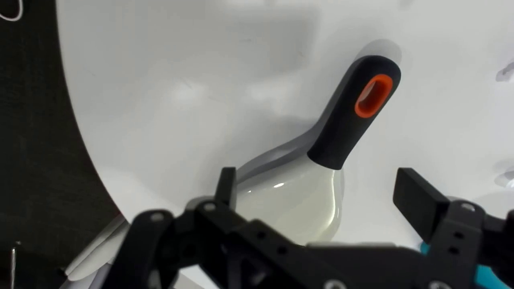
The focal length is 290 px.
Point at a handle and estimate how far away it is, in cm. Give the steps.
Pixel: (368, 84)
Endpoints: (316, 162), (386, 58)
Apparent span = √((386 − 316)² + (162 − 58)²) = 125 px
Actual span ≈ 9.9 cm
Depth = focal length × actual span ÷ apparent span = 290 × 9.9 ÷ 125 = 23.0 cm
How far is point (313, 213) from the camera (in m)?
0.313
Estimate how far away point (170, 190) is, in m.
0.332
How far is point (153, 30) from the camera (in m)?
0.225
